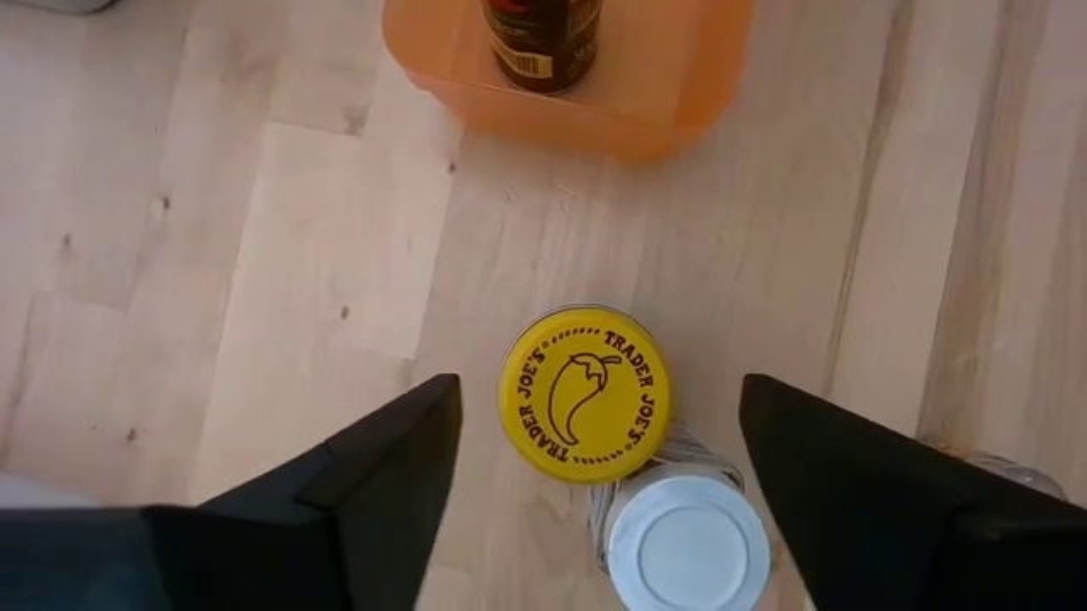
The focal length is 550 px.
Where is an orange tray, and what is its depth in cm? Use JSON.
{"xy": [651, 99], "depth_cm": 25.6}
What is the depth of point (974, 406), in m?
0.252
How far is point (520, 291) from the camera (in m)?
0.256
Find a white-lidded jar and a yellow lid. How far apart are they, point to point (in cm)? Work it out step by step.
White-lidded jar: pixel (685, 533), depth ≈ 14.8 cm
Yellow lid: pixel (583, 387), depth ≈ 14.9 cm
Offset in the image plane ≈ 4.8 cm
Depth offset = 14.9 - 14.8 = 0.1 cm
Straight-line distance = √(offset in the image plane² + depth offset²) = √(4.8² + 0.1²) = 4.8 cm
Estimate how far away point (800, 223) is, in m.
0.255
